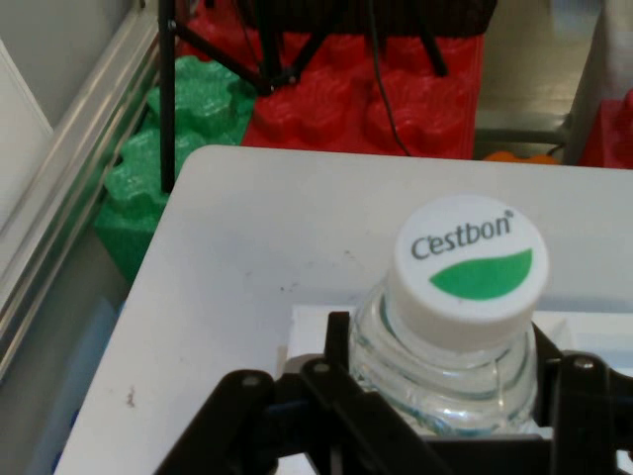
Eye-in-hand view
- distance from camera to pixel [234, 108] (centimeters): 82
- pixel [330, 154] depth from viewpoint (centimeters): 64
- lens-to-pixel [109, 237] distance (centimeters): 75
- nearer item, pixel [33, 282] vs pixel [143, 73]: pixel [33, 282]
